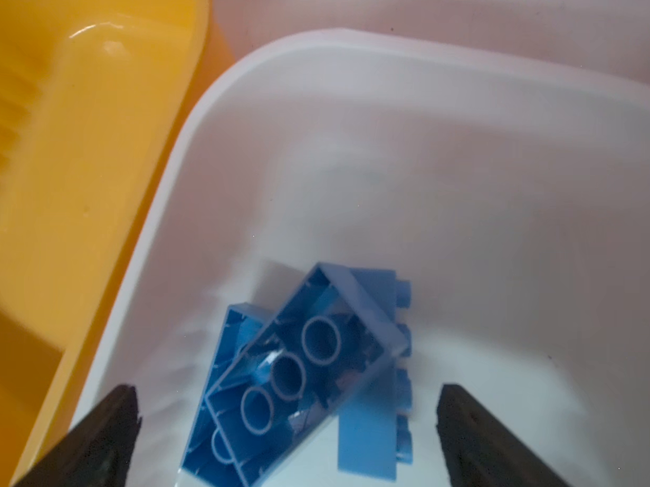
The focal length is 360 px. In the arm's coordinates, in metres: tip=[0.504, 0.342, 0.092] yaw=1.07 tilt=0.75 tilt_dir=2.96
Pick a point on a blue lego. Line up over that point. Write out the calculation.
Blue lego: pixel (328, 343)
Where the gripper would land: (304, 379)
Error right in the picture: about 0.008 m
Error up in the picture: about 0.011 m
Picture right, in the arm's axes = (cos(yaw), sin(yaw)) = (cos(1.07), sin(1.07)) = (0.480, 0.877)
Picture up, in the arm's axes = (-sin(yaw), cos(yaw)) = (-0.877, 0.480)
Move = error right * picture right + error up * picture up = 0.008 * (0.480, 0.877) + 0.011 * (-0.877, 0.480) = (-0.006, 0.012) m
Goal = tip + move = (0.504, 0.342) + (-0.006, 0.012) = (0.498, 0.354) m
Length of the move = sqrt((-0.006)^2 + 0.012^2) = 0.013 m
Lined up before the move (within 0.02 m)? 0.013 < 0.02, so yes
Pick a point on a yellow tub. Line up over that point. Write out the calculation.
Yellow tub: pixel (65, 54)
Where the gripper would land: (304, 379)
Error right in the picture: about -0.162 m
Error up in the picture: about 0.169 m
Picture right, in the arm's axes = (cos(yaw), sin(yaw)) = (cos(1.07), sin(1.07)) = (0.480, 0.877)
Picture up, in the arm's axes = (-sin(yaw), cos(yaw)) = (-0.877, 0.480)
Move = error right * picture right + error up * picture up = -0.162 * (0.480, 0.877) + 0.169 * (-0.877, 0.480) = (-0.226, -0.061) m
Goal = tip + move = (0.504, 0.342) + (-0.226, -0.061) = (0.278, 0.281) m
Length of the move = sqrt((-0.226)^2 + (-0.061)^2) = 0.234 m
Lined up before the move (within 0.02 m)? 0.234 >= 0.02, so no
